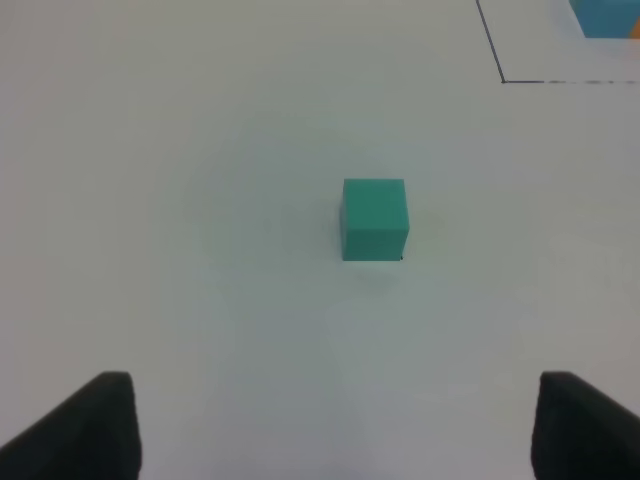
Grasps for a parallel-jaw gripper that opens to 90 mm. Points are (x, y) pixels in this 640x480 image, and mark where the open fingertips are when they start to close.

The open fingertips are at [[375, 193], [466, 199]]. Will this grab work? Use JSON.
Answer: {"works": false, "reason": "slips"}

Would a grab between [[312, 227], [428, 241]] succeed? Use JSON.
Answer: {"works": true}

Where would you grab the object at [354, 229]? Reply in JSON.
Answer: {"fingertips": [[322, 229], [416, 231]]}

